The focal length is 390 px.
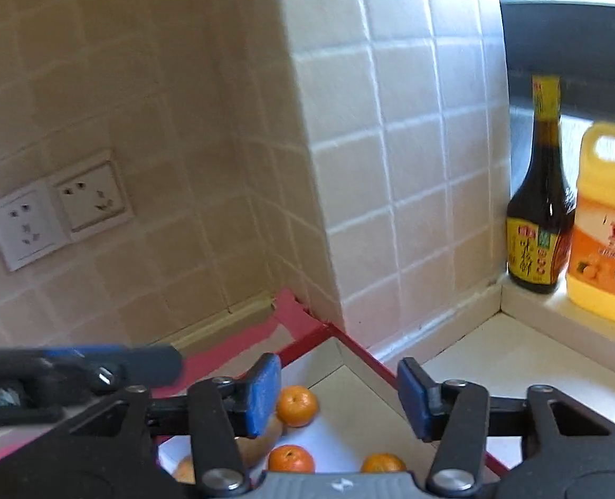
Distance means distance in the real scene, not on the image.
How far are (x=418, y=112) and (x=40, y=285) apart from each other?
492 millimetres

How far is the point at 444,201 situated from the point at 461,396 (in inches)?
13.72

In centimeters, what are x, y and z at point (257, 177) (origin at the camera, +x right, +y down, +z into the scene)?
(-6.4, -9.2, 49.3)

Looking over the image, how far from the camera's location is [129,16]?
36.9cm

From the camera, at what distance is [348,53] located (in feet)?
0.992

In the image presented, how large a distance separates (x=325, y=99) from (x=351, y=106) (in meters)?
0.026

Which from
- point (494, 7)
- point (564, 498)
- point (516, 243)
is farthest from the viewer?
point (516, 243)

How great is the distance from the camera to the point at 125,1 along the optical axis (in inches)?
14.13

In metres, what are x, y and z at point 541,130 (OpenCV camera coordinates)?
(0.258, -0.139, 0.371)

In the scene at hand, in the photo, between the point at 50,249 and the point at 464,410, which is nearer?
the point at 464,410

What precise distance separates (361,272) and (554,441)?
33.4 cm

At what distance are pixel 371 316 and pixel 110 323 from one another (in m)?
0.351

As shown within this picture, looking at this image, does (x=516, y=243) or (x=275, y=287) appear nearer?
(x=516, y=243)

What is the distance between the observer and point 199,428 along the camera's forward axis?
0.234 feet

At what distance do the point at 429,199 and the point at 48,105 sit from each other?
448 mm

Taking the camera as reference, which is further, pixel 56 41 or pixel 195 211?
pixel 195 211

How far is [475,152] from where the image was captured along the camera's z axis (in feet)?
1.302

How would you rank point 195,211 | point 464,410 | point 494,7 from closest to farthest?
1. point 464,410
2. point 494,7
3. point 195,211

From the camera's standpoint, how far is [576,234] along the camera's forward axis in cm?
36.3

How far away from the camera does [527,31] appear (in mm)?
353

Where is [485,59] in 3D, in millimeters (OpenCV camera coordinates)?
(186, -209, 357)

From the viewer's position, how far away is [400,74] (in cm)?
32.9

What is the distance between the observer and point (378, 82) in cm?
32.4
